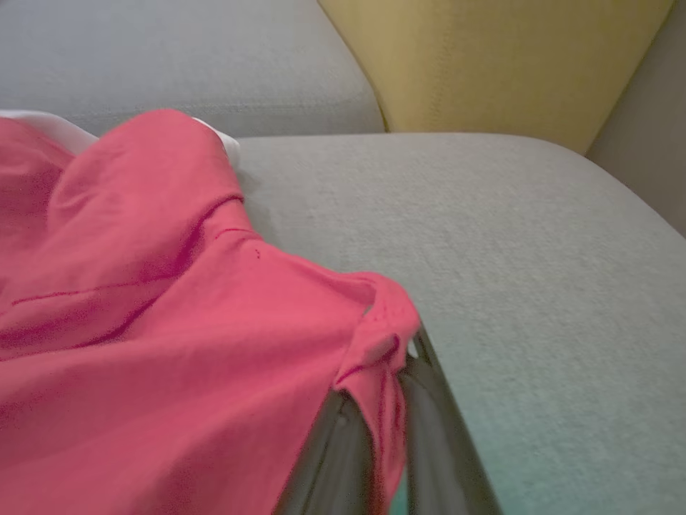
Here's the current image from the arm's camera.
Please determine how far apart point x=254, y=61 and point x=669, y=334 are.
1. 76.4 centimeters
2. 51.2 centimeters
2
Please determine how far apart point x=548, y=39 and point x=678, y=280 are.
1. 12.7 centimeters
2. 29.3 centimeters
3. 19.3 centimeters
2
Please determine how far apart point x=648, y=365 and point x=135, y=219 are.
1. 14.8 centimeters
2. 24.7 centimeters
2
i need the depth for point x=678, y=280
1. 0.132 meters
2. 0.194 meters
2
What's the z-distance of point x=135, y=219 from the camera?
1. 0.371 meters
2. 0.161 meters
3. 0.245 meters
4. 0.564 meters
2
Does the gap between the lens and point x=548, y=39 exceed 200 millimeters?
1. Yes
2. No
1
